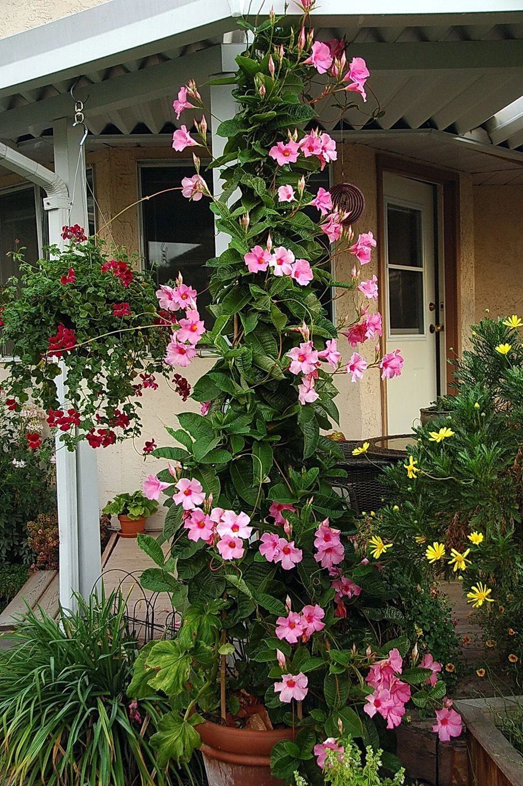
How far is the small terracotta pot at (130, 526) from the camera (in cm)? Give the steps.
Edges: (118, 521), (146, 521)
True size ≈ 19.8 cm
Size in pixels = 146 − 118 = 28 px
Focal length ≈ 730 px
Depth = focal length × true size / size in pixels = 730 × 19.8 / 28 = 516.2 cm
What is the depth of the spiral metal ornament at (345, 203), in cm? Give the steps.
Edges: (334, 185), (355, 222)
True size ≈ 21.5 cm
Size in pixels = √((355 − 334)² + (222 − 185)²) = 43 px
Depth = focal length × true size / size in pixels = 730 × 21.5 / 43 = 365.0 cm
